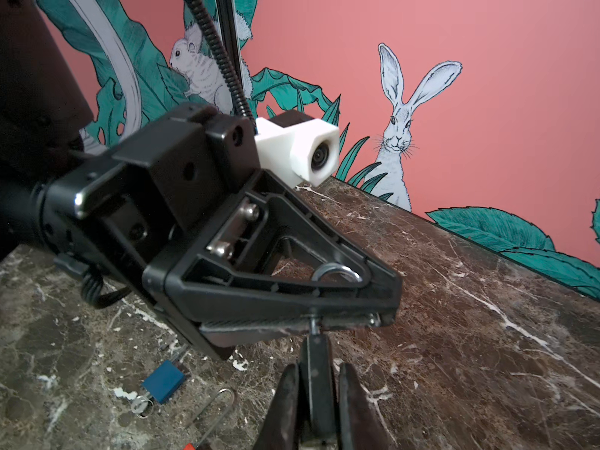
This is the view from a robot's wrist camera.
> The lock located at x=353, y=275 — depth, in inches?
approx. 4.1 inches
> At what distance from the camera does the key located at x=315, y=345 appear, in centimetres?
approx. 8.5 centimetres
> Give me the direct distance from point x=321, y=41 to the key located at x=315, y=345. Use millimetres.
approx. 670 millimetres
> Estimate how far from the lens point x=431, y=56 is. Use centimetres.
approx. 45.9 centimetres
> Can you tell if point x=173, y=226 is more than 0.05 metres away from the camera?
yes
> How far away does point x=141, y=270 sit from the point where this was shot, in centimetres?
approx. 9.6 centimetres
